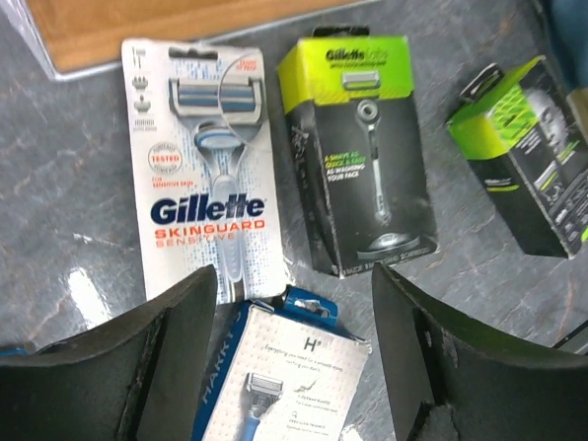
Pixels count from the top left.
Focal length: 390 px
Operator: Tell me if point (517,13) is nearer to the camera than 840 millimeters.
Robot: Yes.
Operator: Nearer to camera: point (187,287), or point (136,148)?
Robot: point (187,287)
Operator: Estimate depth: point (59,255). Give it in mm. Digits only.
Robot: 276
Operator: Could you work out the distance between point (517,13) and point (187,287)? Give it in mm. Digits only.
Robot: 493
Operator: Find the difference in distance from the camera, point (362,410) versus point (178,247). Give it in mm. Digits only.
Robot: 80
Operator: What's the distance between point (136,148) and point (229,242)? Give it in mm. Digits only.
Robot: 94
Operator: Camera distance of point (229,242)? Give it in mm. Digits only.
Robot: 296
